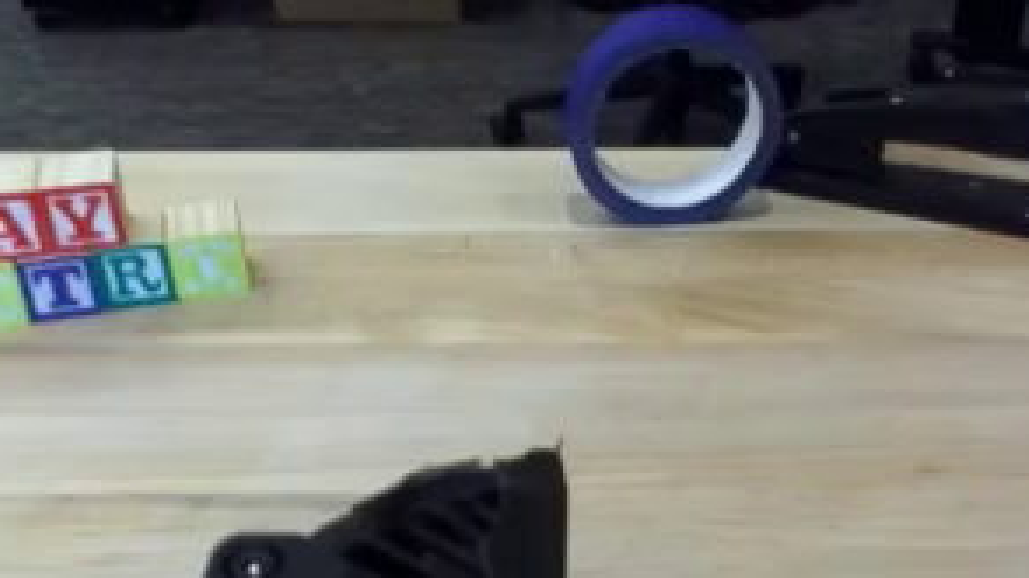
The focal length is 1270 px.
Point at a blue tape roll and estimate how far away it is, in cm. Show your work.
Location: (698, 197)
Edges: (565, 113), (782, 113)
Size in the image = 782 - 565 = 217 px
Actual size ~ 9.8 cm
Depth = focal length * actual size / size in the image = 1270 * 9.8 / 217 = 57.4 cm
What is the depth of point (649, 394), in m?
0.495
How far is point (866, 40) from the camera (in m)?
3.077
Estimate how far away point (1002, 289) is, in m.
0.556
